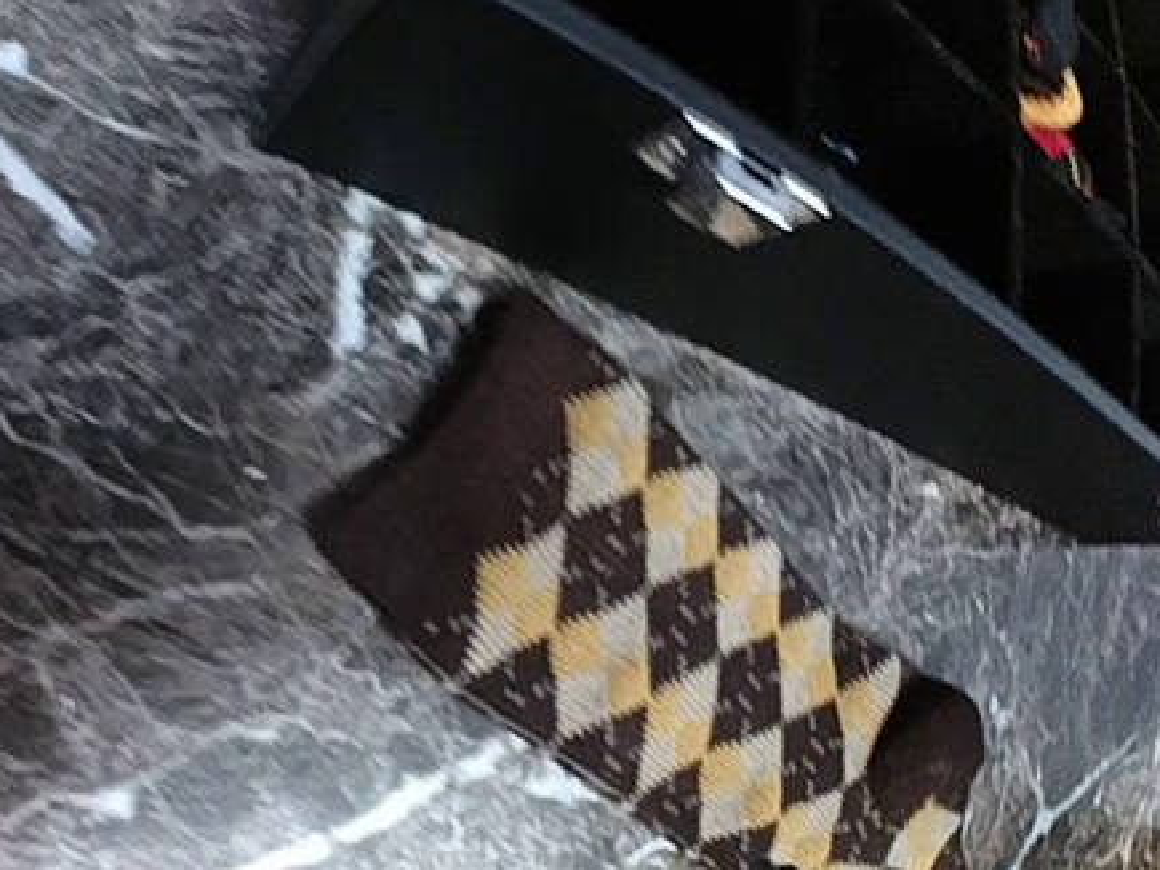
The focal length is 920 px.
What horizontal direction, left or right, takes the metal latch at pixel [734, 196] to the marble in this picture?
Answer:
left
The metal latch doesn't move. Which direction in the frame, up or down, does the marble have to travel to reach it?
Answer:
up
